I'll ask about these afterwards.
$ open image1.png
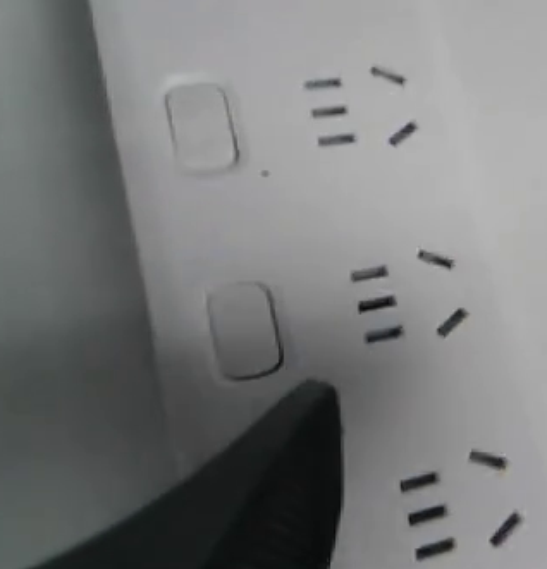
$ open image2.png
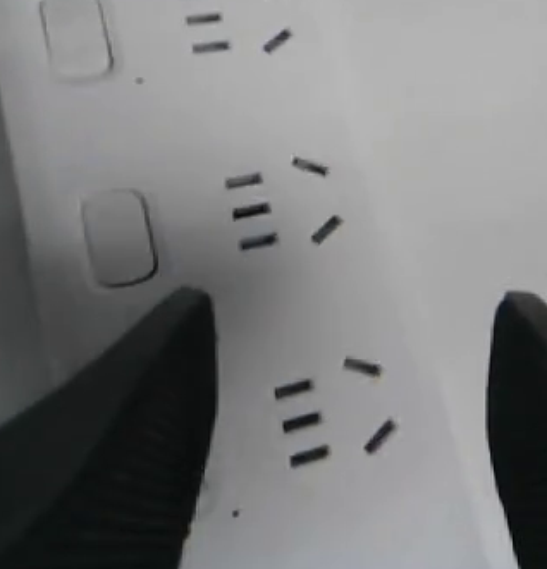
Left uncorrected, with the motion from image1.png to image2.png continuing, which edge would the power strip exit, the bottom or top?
Top
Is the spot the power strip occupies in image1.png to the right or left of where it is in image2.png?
Right
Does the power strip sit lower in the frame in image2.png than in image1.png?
No
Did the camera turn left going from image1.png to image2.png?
No
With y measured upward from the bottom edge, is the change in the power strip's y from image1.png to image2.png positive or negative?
Positive
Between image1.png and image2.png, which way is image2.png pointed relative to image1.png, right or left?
Right
